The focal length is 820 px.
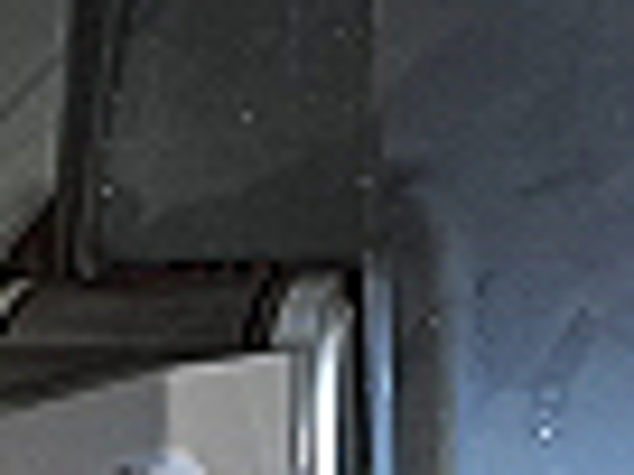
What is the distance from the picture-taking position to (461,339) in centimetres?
40.7

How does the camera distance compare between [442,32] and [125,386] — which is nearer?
[125,386]

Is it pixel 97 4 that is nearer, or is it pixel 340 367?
pixel 340 367

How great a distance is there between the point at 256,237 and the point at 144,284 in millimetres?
100

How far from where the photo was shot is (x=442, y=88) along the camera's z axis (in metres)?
0.429

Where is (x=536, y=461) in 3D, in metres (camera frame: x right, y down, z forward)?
(0.102, 0.105, 0.390)

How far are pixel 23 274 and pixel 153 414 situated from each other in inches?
9.25

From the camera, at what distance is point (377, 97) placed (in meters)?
0.437

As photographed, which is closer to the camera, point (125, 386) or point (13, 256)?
point (125, 386)

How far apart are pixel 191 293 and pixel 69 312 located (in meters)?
0.059

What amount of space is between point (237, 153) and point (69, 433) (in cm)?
29.3

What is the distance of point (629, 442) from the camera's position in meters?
0.382

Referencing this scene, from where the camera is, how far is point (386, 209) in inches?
16.81

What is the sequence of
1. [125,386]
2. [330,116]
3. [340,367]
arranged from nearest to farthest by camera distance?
[125,386], [340,367], [330,116]

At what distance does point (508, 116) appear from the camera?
0.418m

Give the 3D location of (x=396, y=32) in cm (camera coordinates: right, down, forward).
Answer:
(4.2, -11.0, 44.0)

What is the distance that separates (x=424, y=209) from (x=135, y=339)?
0.162 metres

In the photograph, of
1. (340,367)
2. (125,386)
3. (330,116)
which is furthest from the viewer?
(330,116)

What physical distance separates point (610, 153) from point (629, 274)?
5.9 centimetres

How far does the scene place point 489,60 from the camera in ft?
1.394

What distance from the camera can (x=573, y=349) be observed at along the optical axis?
394mm

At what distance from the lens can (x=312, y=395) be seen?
1.085 feet

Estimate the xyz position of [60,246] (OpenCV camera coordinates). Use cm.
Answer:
(-15.4, 0.6, 47.8)
